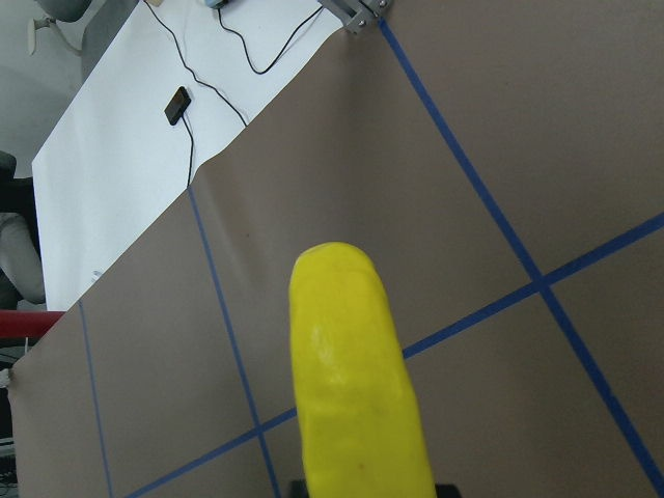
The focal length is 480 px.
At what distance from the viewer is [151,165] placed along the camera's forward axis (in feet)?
3.587

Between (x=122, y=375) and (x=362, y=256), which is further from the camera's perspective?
(x=122, y=375)

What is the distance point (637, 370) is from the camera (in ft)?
1.230

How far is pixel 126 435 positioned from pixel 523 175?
783 mm

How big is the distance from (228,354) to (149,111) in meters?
0.701

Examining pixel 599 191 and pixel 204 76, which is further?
pixel 204 76

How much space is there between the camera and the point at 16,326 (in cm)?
109.3

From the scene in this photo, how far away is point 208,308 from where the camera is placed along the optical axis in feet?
2.402

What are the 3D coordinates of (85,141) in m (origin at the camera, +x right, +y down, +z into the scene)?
(-0.691, -0.296, 1.338)

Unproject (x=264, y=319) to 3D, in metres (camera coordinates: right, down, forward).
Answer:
(-0.093, 0.098, 0.651)

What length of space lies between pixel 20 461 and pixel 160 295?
2.312ft

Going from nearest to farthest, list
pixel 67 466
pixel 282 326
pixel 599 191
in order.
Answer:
1. pixel 599 191
2. pixel 282 326
3. pixel 67 466

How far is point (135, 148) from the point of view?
3.775ft

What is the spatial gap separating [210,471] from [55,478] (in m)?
0.549

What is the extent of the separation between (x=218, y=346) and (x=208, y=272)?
115 millimetres

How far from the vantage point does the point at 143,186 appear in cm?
110.8

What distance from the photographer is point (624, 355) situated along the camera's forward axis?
0.382m

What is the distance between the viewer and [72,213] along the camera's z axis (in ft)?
4.431

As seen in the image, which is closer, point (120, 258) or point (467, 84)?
point (467, 84)

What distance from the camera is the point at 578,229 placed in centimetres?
41.3

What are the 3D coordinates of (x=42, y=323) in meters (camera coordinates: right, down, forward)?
(-0.685, 0.179, 1.128)

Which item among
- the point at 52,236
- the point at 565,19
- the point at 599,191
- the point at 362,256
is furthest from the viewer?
the point at 52,236

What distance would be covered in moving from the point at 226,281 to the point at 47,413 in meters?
0.679
